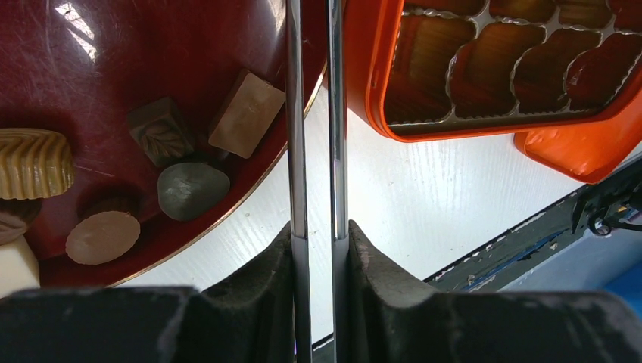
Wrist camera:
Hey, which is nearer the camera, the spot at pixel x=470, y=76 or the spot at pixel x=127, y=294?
the spot at pixel x=127, y=294
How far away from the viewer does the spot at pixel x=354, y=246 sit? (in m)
roughly 0.106 m
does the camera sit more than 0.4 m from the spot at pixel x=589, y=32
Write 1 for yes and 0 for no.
0
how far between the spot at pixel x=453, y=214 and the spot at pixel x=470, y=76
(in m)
roughly 0.154 m
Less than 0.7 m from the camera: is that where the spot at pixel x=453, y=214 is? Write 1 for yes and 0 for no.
1
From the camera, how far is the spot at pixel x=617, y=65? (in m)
roughly 0.181 m
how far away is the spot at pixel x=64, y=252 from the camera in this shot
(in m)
roughly 0.156 m
